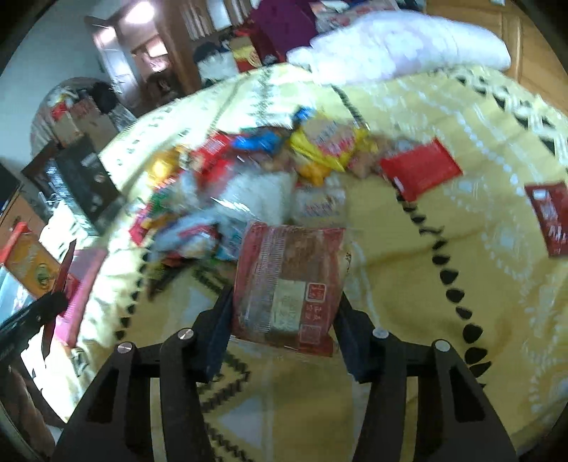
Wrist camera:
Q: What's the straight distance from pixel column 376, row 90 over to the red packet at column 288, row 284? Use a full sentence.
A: The real-world distance between pixel column 376, row 90 and the red packet at column 288, row 284 is approximately 537 mm.
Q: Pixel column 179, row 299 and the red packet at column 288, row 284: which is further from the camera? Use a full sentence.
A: Out of pixel column 179, row 299 and the red packet at column 288, row 284, the one further from the camera is pixel column 179, row 299.
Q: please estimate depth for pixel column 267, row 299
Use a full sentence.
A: Along the camera's viewing axis, pixel column 267, row 299 is 93 mm out.
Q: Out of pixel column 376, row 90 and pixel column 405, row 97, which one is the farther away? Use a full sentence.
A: Between pixel column 376, row 90 and pixel column 405, row 97, the greater distance from the camera belongs to pixel column 376, row 90.
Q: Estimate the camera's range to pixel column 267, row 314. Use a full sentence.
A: From where the picture was taken, pixel column 267, row 314 is about 91 mm away.
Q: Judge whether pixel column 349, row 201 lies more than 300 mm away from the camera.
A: no
